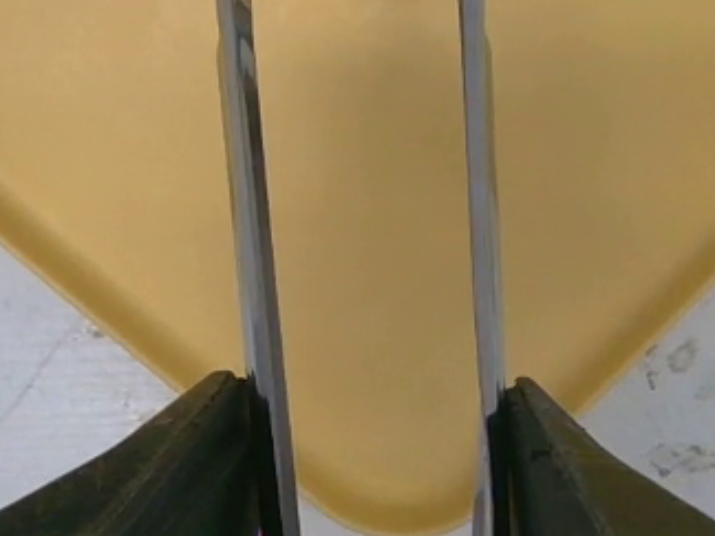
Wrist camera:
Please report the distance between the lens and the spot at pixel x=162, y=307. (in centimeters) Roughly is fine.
The spot at pixel x=162, y=307 sits about 27cm away.

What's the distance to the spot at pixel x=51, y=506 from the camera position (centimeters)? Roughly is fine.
Close to 9cm.

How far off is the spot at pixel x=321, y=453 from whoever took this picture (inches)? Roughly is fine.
The spot at pixel x=321, y=453 sits about 11in away.

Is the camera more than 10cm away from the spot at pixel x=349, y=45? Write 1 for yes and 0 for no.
1

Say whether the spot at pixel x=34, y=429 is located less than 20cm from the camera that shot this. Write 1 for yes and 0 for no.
0

